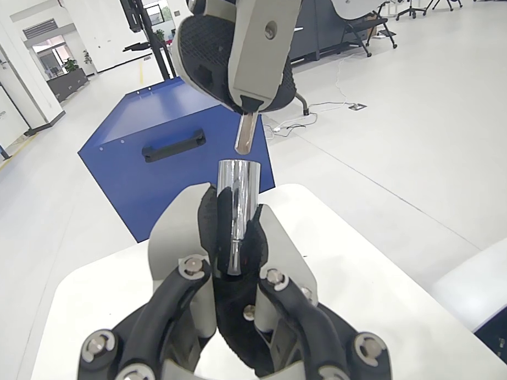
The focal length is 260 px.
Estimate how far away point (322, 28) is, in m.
3.66
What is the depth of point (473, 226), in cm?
114.5
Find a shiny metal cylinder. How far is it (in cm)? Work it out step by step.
Position in the image: (240, 177)
Edges: (232, 274), (240, 159)
Apparent span = sqrt((240 - 232)**2 + (274 - 159)**2) = 115 px
Physical span ~ 5.3 cm
Depth = focal length * physical span / apparent span = 260 * 5.3 / 115 = 12.0 cm
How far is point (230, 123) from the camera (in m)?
0.58
